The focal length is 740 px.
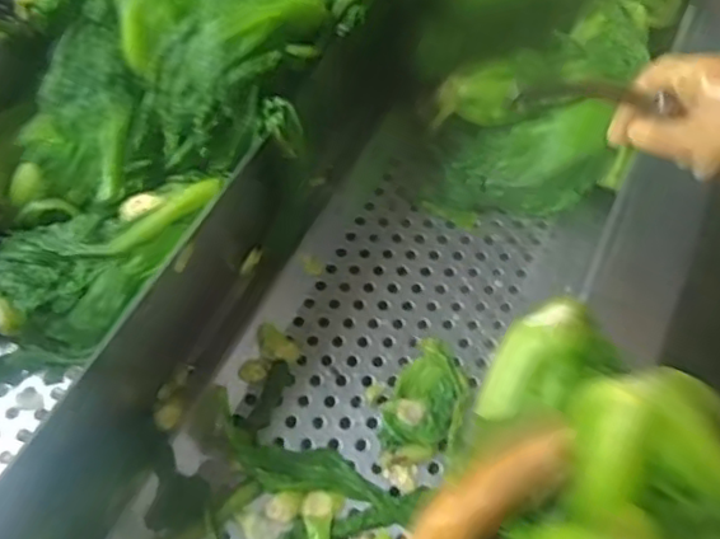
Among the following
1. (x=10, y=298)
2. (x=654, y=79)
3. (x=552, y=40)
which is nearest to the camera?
(x=654, y=79)

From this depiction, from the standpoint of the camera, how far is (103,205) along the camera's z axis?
596 millimetres

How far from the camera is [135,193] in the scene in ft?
2.011

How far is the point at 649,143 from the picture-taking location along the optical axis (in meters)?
0.516

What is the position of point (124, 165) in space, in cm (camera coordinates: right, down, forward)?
(-20.1, -8.8, 62.1)

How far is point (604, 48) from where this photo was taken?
29.53 inches

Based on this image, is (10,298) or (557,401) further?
(10,298)

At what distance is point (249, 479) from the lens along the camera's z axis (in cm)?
56.6

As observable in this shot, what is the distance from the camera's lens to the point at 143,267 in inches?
23.45

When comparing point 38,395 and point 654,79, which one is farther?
point 38,395

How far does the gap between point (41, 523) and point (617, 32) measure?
67.3 cm

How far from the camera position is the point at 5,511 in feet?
1.660

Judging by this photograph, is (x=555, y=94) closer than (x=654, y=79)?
No

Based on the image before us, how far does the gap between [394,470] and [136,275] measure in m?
0.255

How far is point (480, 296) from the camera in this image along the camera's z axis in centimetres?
67.4

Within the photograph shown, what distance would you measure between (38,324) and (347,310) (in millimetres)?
256

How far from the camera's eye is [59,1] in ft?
2.079

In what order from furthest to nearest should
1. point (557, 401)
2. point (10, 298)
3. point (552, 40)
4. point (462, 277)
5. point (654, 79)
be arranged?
point (552, 40), point (462, 277), point (10, 298), point (654, 79), point (557, 401)

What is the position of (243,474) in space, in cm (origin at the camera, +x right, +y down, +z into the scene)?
(-8.7, 15.3, 56.6)

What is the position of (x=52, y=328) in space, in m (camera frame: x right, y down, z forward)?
(-0.250, 0.048, 0.603)

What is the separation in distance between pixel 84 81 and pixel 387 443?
0.400 metres

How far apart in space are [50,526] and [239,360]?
0.590 feet

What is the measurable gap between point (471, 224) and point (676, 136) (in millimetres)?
253
